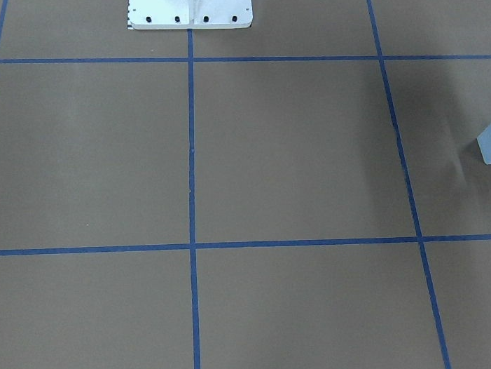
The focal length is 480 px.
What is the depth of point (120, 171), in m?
0.888
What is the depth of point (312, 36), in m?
1.039
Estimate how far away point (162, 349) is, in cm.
76.2
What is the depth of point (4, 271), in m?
0.804
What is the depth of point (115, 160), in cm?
88.9
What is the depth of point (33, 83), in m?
0.961
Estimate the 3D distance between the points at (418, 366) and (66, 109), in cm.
76.7
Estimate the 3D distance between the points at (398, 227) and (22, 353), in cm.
66.3
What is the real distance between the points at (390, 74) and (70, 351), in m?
0.808
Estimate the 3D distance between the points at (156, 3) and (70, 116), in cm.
31.5
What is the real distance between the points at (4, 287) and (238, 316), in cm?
38.6
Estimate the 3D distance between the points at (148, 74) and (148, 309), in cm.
46.7
